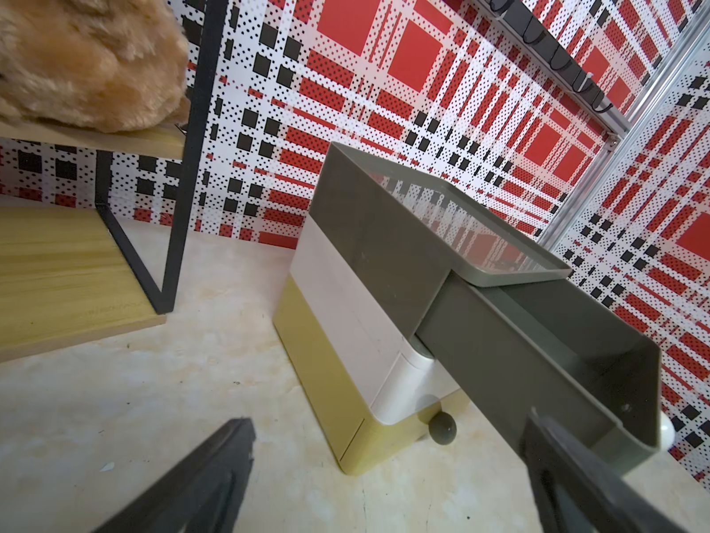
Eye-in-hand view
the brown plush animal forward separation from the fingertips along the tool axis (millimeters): 107
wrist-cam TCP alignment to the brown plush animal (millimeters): left 146, then up 103
